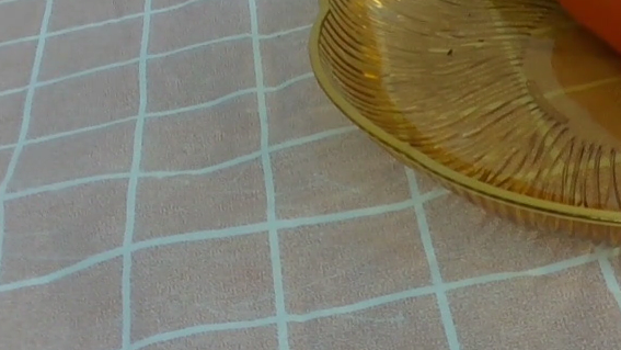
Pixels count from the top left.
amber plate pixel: (441, 83)
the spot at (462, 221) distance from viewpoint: 31 cm
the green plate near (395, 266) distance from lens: no green plate in view
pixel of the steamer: not in this picture
